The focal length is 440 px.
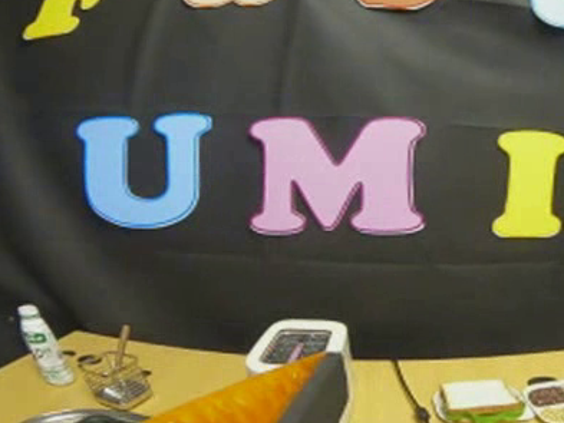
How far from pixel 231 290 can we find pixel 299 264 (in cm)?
16.7

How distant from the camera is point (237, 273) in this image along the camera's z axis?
0.901 m

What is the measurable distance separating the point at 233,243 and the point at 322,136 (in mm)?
301

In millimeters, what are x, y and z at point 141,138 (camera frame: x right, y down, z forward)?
(-334, -175, 919)

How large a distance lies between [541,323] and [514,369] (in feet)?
0.545

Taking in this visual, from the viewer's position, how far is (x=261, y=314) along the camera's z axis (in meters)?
0.902

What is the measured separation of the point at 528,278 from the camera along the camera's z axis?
2.567 feet

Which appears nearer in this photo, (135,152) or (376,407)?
(376,407)

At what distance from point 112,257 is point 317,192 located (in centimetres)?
53.6

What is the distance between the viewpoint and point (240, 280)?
0.902m

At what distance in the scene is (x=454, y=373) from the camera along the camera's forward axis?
2.366ft

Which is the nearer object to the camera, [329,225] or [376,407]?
[376,407]

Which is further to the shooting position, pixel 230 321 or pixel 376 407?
pixel 230 321

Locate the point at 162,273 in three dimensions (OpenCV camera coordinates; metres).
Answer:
(-0.282, 0.150, 0.939)

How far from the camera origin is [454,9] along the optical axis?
75.9 centimetres

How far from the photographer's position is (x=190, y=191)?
905mm

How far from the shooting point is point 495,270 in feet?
2.607

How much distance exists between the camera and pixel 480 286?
804 mm

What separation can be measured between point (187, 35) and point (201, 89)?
0.158 meters

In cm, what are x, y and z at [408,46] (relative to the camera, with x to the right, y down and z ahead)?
(22.9, -37.5, 78.5)

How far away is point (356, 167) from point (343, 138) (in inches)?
2.68
